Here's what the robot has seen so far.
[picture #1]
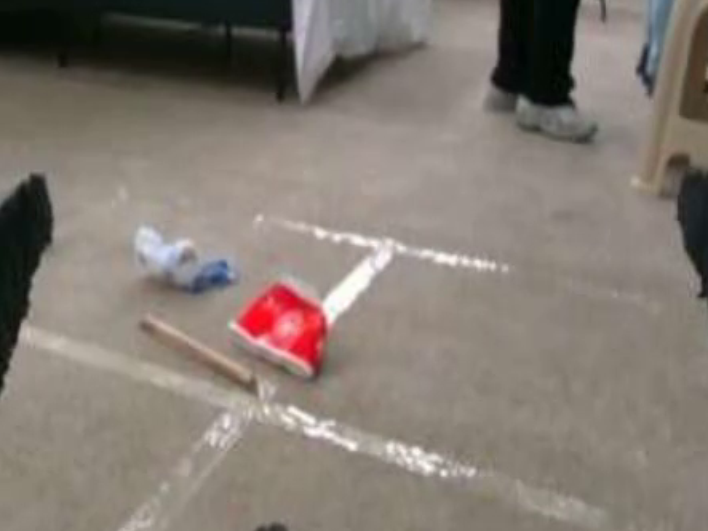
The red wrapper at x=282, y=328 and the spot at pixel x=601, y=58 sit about 3.25 m from each other.
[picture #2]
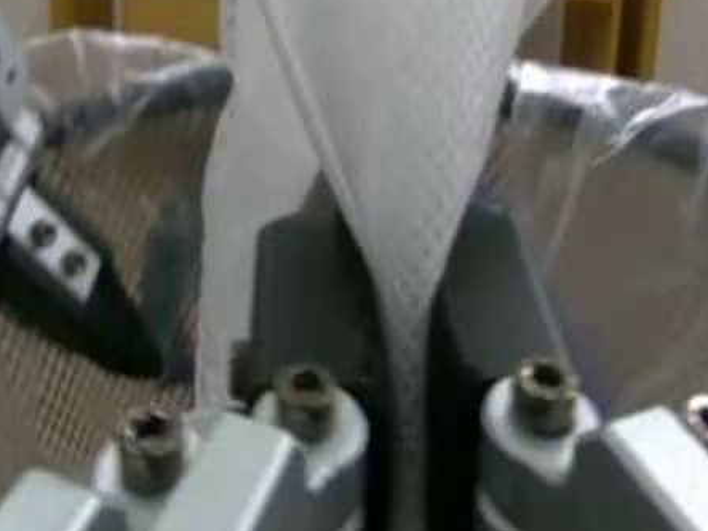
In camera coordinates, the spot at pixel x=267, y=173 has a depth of 0.14 m.
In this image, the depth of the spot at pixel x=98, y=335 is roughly 0.20 m.
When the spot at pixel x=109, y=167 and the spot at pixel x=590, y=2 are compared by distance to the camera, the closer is the spot at pixel x=109, y=167.
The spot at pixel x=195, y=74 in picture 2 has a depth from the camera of 0.22 m.
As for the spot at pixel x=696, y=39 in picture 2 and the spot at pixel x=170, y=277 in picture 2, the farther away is the spot at pixel x=696, y=39 in picture 2.
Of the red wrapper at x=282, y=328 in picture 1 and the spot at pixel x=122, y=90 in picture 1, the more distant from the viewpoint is the spot at pixel x=122, y=90 in picture 1.
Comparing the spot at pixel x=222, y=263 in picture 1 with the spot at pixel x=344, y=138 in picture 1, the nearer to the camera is the spot at pixel x=222, y=263 in picture 1.
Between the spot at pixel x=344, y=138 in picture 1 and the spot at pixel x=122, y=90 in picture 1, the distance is 0.92 m.
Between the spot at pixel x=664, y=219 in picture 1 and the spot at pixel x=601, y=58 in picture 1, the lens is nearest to the spot at pixel x=664, y=219 in picture 1.
